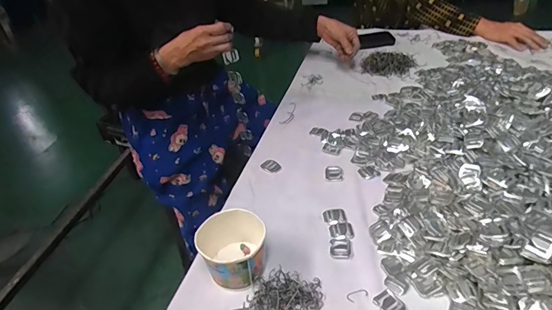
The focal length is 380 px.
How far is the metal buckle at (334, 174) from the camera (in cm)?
70.5
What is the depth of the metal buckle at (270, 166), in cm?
72.6
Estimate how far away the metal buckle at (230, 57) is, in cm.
87.1
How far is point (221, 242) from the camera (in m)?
0.489
